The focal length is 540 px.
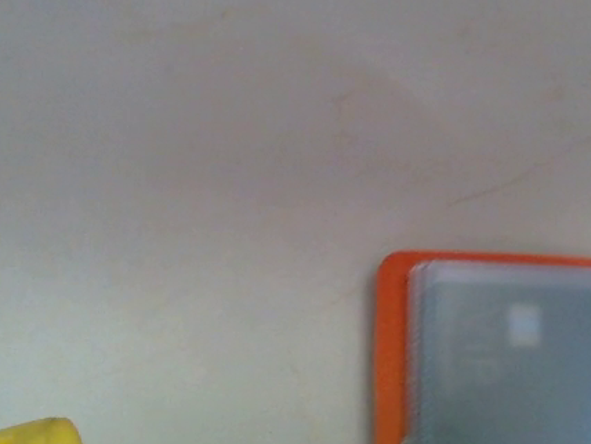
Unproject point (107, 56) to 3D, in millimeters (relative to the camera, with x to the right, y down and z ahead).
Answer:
(-52, -46, 157)

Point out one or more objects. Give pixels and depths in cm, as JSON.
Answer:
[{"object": "sleeve", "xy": [508, 423], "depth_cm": 13.6}]

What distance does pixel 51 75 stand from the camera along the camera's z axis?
0.155m

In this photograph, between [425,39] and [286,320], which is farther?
[425,39]

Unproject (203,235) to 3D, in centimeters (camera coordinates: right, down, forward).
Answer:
(-2.4, 0.4, 14.9)

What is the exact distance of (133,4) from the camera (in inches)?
6.34

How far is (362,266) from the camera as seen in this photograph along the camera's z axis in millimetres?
151

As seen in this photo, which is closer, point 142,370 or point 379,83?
point 142,370

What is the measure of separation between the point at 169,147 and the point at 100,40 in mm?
36

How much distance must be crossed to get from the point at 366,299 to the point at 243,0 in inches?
3.73

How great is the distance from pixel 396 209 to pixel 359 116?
0.030 m

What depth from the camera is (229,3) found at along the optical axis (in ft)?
0.537

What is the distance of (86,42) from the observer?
6.20 inches

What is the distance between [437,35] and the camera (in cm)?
16.8

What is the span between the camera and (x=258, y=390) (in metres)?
0.142

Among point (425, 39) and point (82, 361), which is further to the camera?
point (425, 39)

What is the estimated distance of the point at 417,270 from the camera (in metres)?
0.146

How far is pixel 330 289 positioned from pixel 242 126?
0.171ft
